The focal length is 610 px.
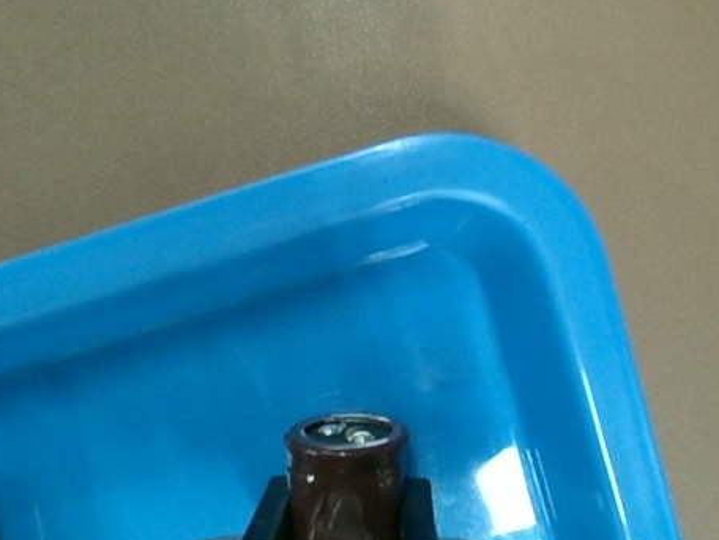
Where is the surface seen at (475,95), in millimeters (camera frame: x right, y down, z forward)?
(30, -45, 160)

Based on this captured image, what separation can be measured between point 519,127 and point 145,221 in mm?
95

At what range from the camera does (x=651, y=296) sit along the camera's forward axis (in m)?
0.16

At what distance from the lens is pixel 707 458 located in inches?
6.36

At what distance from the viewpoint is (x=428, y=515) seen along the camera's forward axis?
137 millimetres

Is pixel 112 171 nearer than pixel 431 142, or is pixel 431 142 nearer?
pixel 431 142

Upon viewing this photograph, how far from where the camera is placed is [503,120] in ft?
0.53

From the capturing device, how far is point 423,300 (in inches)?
6.28

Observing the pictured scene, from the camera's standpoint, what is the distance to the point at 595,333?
5.09 inches

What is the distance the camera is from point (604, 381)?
0.424 ft

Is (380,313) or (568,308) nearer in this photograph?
(568,308)

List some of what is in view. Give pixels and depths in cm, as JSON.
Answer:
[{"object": "brown cylindrical capacitor", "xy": [346, 526], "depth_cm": 13.5}]

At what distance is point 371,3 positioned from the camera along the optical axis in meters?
0.16

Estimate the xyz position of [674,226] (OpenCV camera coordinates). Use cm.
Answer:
(8.4, -1.2, 16.0)

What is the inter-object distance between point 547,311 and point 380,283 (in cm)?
4.5

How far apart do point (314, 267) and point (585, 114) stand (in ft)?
0.27

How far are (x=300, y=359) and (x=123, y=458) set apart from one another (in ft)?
0.18
